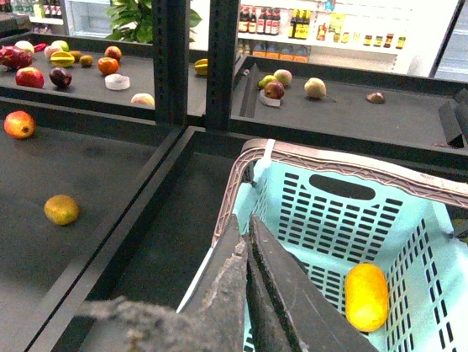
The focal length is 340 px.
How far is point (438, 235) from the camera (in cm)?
44.5
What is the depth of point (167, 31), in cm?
81.5
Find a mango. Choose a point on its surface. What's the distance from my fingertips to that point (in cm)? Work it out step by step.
Where the fingertips would meet: pixel (244, 225), depth ~ 10.2 cm
Mango: pixel (365, 295), depth ~ 50.9 cm
Ahead = object depth - fingertip depth = 50.9 - 10.2 = 40.7 cm
Right of the fingertips ~ 22.2 cm
Down from the fingertips ~ 19.3 cm
Distance = sqrt(ahead**2 + right**2 + down**2) = sqrt(40.7**2 + 22.2**2 + 19.3**2) = 50.2 cm
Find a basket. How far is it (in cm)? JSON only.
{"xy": [417, 226], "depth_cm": 51.4}
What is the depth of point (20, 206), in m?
0.712
